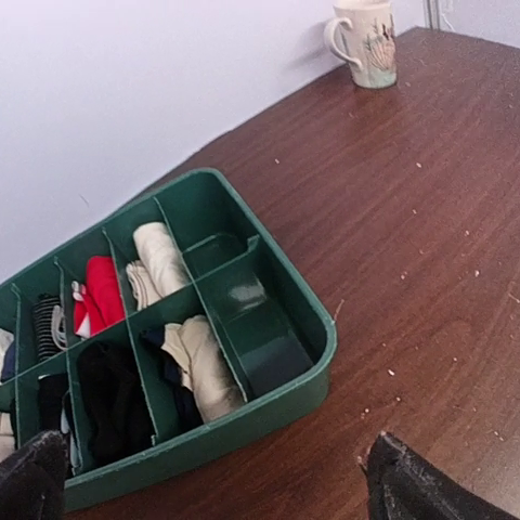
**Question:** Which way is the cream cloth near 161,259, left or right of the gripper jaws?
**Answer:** Left

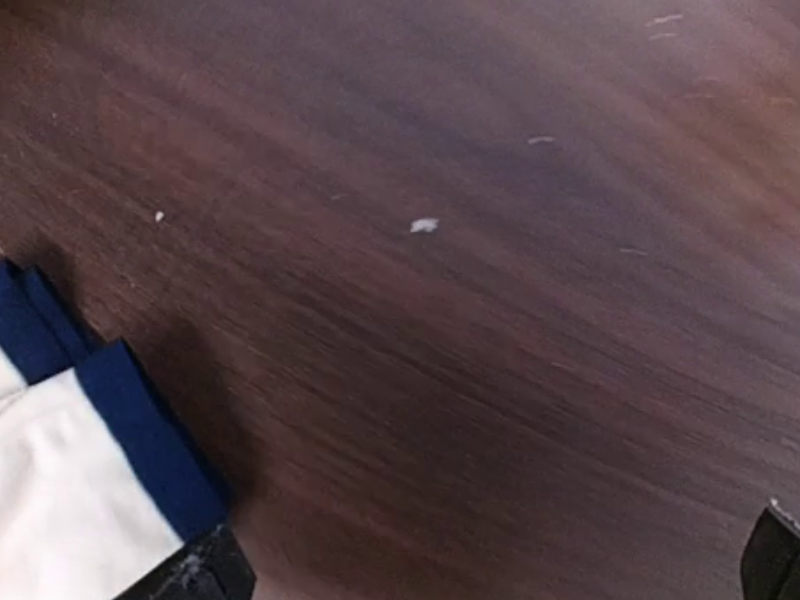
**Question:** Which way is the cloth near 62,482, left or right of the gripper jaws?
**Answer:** Left

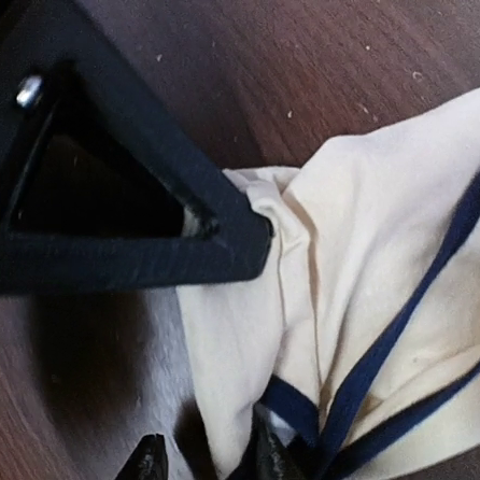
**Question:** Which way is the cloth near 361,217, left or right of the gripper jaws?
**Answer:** Right

